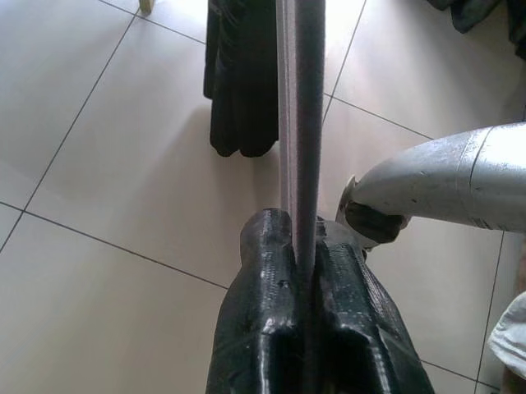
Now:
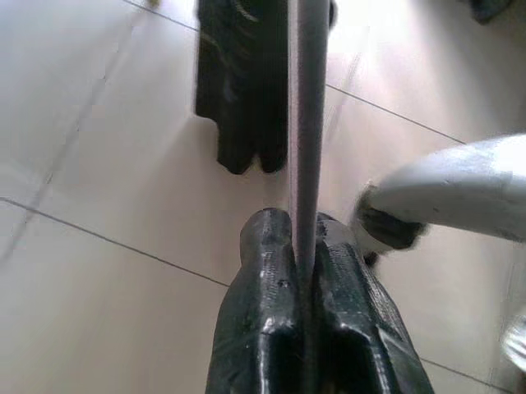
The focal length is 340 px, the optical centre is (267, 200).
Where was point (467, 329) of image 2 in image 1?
[454, 325]
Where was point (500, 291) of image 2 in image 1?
[485, 288]
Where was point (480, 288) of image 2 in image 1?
[466, 285]
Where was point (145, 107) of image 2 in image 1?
[137, 109]
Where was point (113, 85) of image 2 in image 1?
[107, 88]
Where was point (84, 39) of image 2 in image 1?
[78, 44]
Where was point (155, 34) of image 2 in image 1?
[148, 40]
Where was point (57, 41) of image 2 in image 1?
[51, 45]
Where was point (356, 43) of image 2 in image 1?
[343, 49]
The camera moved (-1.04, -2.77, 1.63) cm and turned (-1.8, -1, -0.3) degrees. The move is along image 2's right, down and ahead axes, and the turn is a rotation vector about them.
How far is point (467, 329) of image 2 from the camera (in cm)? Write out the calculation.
Match in image 1: (454, 325)
Lens distortion: small
Corrected for the turn = (454, 325) rotated by (1.8, 1, 0.3) degrees = (459, 315)
Shift in y = 315 - 329 = -14 px
Pixels from centre = 315 - 200 = 115 px
Depth = (focal length · move down - pixels from centre · move ahead) / shift = (340 · (-2.77) - 115 · 1.63) / (-14) = (-941.8 - 187.45) / (-14) = -1129.25 / (-14) = 80.7 cm
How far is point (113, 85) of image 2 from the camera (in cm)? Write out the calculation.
Match in image 1: (107, 88)
Lens distortion: small
Corrected for the turn = (107, 88) rotated by (1.8, 1, 0.3) degrees = (113, 76)
Shift in y = 76 - 85 = -9 px, too small to triangulate
Depth by eye ≈ 81.6 cm
